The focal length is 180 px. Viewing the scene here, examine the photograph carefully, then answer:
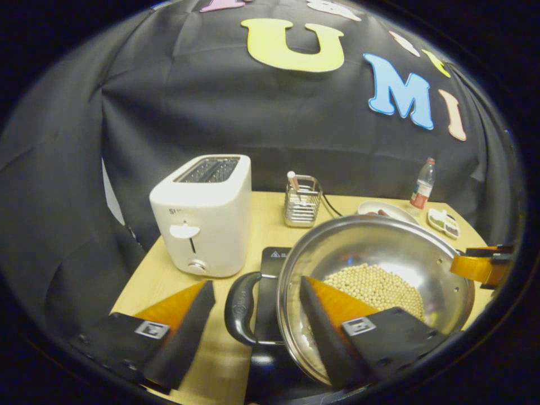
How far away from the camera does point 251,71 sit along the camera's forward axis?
0.40 metres

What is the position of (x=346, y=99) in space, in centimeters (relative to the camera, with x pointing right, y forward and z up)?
(26.0, 46.0, 38.2)

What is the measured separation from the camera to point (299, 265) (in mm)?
187

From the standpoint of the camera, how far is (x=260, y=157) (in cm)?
55.0

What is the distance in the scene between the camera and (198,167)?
31.7cm

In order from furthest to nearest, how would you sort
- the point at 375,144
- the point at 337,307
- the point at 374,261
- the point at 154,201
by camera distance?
the point at 375,144 → the point at 374,261 → the point at 154,201 → the point at 337,307

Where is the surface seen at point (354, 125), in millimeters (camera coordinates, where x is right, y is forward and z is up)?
(290, 508, 294)

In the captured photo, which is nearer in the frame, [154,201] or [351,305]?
[351,305]

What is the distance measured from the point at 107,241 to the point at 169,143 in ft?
1.46

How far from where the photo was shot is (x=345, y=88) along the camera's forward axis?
438mm

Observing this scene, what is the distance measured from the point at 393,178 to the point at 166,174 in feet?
2.83

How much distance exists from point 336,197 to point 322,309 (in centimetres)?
57.0

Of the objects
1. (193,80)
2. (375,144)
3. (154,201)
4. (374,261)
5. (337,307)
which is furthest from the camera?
(375,144)

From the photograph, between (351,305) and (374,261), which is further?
(374,261)

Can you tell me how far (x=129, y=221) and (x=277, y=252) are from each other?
2.295 feet

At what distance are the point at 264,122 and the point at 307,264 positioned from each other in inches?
18.12

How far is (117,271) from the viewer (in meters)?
0.41

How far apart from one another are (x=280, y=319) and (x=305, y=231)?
0.32 m

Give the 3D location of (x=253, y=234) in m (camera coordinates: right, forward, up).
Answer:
(-0.038, 0.409, -0.084)

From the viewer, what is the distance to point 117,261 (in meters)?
0.43

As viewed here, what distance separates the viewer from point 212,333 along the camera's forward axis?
18.4 centimetres

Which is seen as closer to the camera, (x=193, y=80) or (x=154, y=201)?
(x=154, y=201)

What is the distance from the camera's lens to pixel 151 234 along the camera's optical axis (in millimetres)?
648
